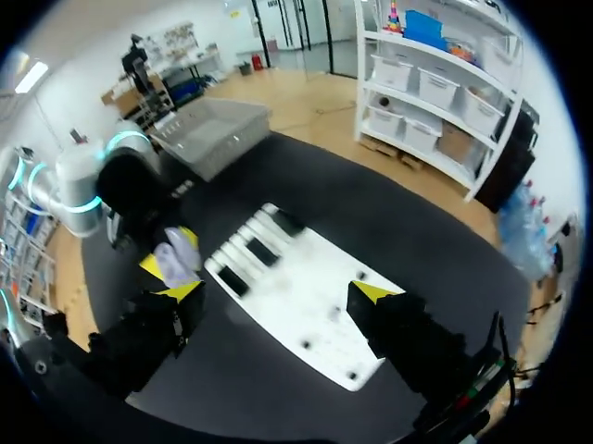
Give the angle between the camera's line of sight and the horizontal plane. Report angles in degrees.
59 degrees

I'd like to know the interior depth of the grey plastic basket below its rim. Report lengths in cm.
7 cm

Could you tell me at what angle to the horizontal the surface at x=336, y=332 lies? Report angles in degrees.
0 degrees

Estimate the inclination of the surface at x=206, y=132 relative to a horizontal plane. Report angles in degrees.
1 degree

